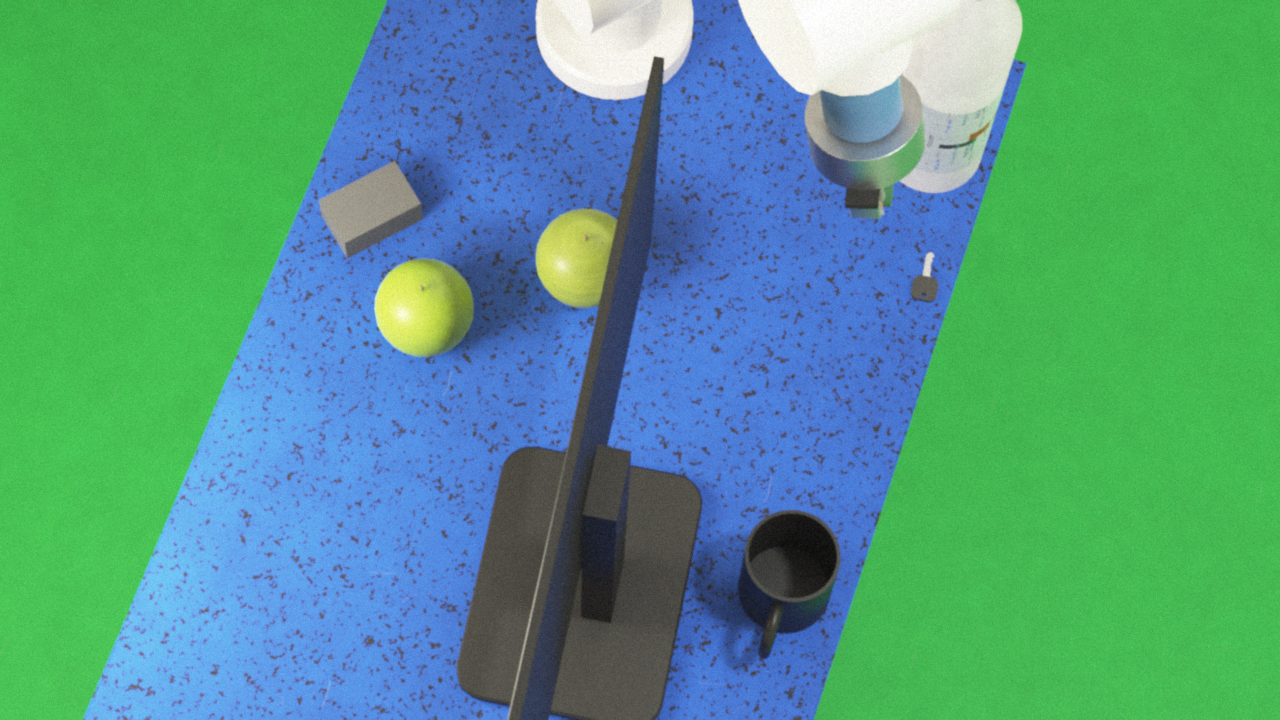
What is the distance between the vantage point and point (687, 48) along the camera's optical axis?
8.106 ft

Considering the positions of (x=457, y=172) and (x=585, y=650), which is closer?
(x=585, y=650)

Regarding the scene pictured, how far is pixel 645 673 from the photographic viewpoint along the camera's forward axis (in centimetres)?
227.2

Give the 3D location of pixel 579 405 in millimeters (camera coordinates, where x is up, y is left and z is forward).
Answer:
(-31, 41, 1885)

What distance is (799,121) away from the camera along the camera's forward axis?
2466 millimetres

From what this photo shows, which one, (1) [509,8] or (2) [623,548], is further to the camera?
(1) [509,8]

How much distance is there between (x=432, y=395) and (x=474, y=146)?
0.234m

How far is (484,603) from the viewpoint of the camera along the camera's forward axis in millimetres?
2290

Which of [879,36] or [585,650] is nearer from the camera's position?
[879,36]

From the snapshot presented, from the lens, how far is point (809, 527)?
7.413ft

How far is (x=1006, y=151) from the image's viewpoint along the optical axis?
3166mm

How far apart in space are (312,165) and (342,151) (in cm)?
70.3

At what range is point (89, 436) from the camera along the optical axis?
3.016m

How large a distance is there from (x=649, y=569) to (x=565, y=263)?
0.863 feet

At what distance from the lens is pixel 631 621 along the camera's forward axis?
7.506 feet

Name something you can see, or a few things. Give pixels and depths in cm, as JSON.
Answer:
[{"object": "block", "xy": [371, 209], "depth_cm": 238.8}, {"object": "mug", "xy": [788, 573], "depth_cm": 231.2}]

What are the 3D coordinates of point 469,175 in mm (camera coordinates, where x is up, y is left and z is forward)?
(160, 148, 2439)

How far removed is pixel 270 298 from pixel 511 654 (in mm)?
378
